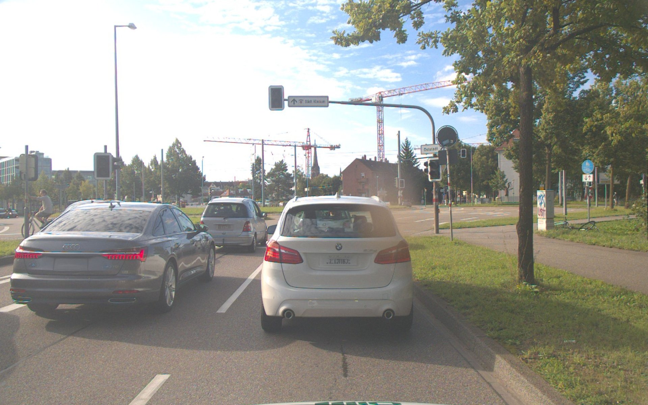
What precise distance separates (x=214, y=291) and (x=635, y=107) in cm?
1001

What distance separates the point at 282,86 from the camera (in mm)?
23167

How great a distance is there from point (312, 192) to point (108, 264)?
272 centimetres

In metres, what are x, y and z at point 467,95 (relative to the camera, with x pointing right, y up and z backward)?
(2.46, 1.76, -9.70)

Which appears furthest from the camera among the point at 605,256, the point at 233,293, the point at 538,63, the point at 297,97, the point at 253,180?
the point at 253,180

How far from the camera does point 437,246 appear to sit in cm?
1496

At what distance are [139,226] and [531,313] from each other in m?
4.85

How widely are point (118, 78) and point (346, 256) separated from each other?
79.0ft

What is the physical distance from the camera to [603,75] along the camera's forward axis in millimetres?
9262

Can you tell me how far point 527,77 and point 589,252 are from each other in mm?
5448

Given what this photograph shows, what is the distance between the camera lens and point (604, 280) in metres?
8.42

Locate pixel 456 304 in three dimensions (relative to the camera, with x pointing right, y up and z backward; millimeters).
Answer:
(1672, -1330, -7192)

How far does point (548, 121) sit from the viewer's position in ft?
96.9

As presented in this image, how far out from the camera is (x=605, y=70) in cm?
893

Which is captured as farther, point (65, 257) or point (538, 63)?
point (538, 63)

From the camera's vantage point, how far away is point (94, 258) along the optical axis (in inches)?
257

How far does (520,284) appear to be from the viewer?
8.07 m

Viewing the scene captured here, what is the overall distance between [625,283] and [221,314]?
619 cm

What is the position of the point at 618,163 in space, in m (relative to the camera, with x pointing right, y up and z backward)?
(20.06, 2.33, -37.75)

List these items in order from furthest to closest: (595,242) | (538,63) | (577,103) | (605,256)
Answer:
(577,103), (595,242), (605,256), (538,63)

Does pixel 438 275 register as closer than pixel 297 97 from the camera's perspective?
Yes

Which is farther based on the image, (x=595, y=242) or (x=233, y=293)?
(x=595, y=242)

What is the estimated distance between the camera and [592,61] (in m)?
9.72
